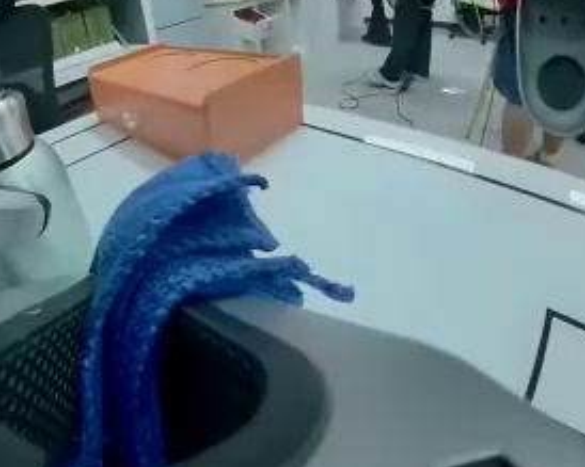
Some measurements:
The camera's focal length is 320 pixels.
Q: Camera distance of the surface at 20,167? I need it in mm.
A: 115
Q: Could you estimate how far the surface at 101,47 is from the camera? I need it in mm.
A: 1424
Q: The surface at 334,65 — depth? I need it in mm.
A: 3047
Q: Going by depth from the camera, is the surface at 95,148 the nearer one relative to the bunched blue cloth seen at 171,278? Return a boolean.
A: false
Q: If I'm looking through this camera, how far away is the surface at 282,11? I need it in mm.
A: 2669
Q: closer to camera: the surface at 325,169 or the surface at 229,26?
A: surface at 325,169
Q: Compute the norm of the vector from the bunched blue cloth seen at 171,278 to the surface at 95,148. I need it in mm.
A: 325
Q: Any idea how far the surface at 325,169 is from the surface at 334,65? I need it in mm.
A: 3166
